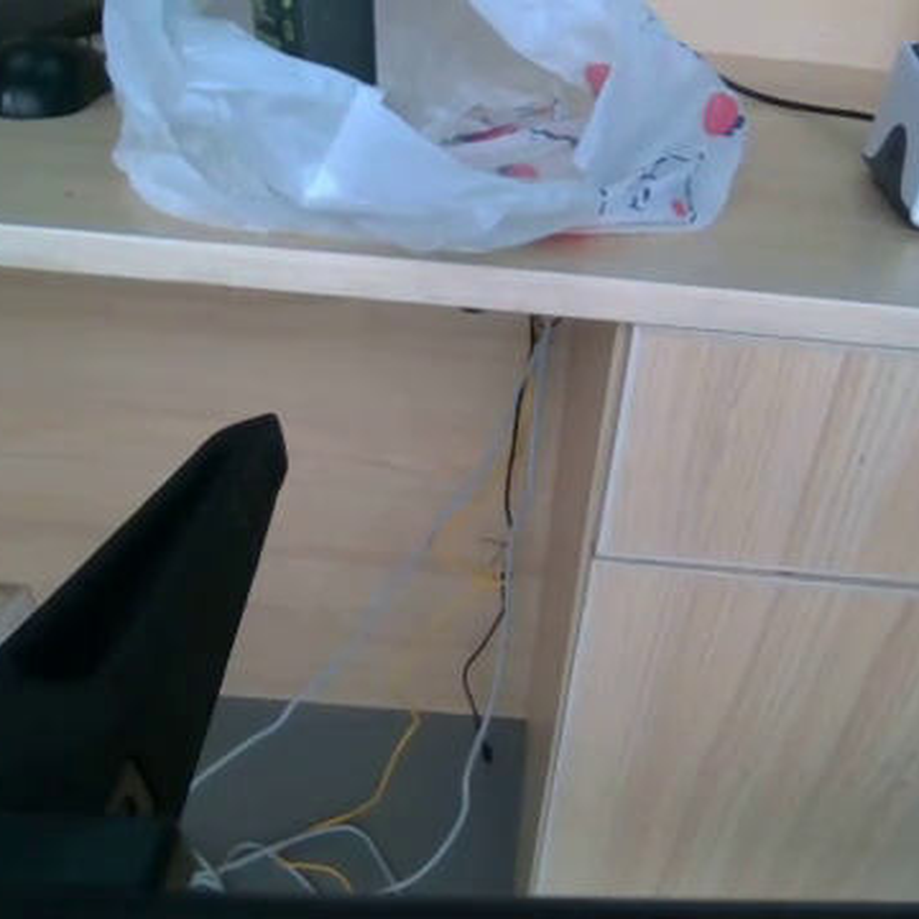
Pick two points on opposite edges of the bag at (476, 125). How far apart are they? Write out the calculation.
Physical size ≈ 28.7 cm
Edges: (123, 125), (744, 125)
Size in the image = 744 - 123 = 621 px
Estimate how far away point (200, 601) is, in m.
0.096
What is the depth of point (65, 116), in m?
0.426
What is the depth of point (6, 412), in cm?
91.6
